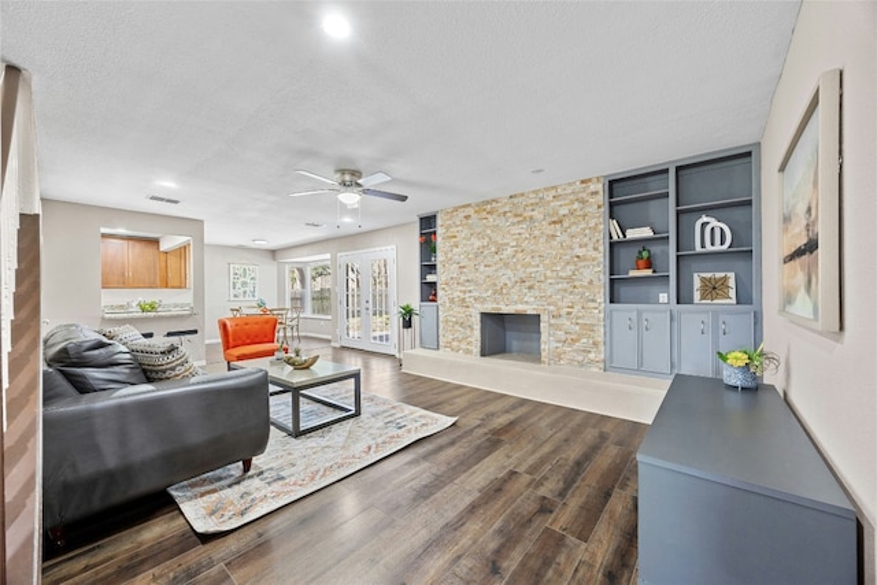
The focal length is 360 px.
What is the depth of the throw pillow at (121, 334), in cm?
295.5
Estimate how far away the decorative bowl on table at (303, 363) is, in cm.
346.3
